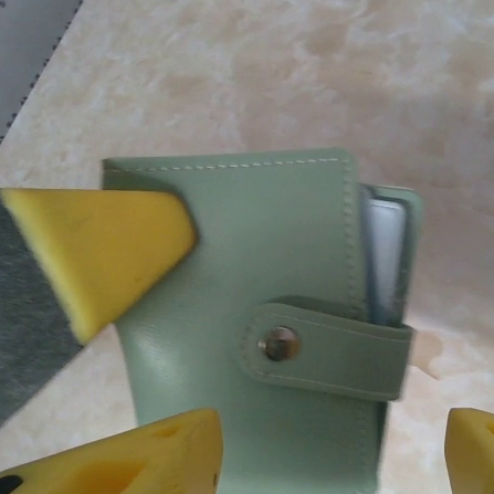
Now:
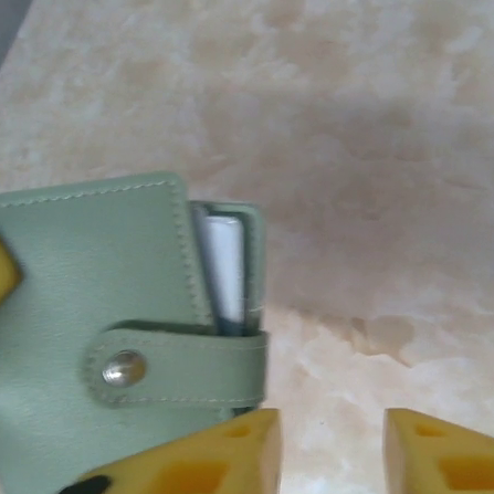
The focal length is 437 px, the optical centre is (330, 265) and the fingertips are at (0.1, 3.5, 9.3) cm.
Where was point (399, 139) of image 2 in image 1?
[434, 167]
